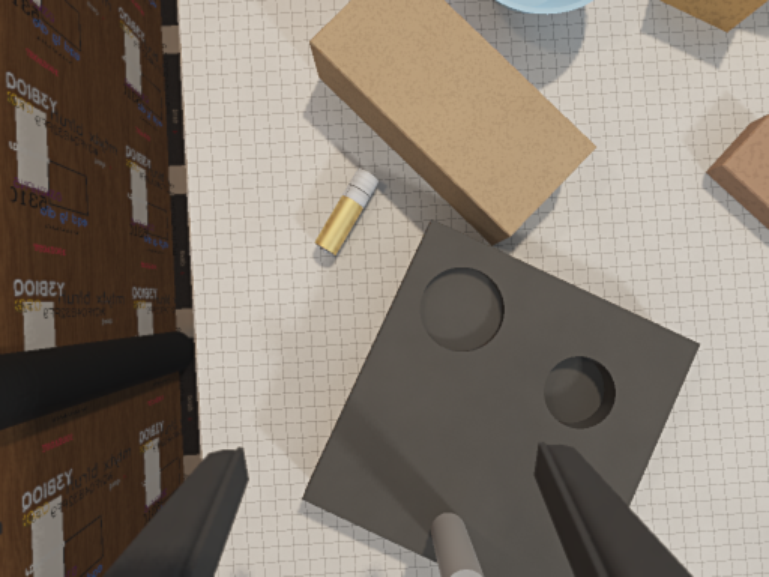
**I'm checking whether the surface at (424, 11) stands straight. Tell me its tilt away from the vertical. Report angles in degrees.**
90°

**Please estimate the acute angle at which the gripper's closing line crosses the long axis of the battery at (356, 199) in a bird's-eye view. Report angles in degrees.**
59°

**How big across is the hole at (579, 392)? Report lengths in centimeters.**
3.8 centimetres

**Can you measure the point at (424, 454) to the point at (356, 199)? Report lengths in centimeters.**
14.4 centimetres

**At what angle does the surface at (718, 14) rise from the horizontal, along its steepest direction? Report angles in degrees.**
90°

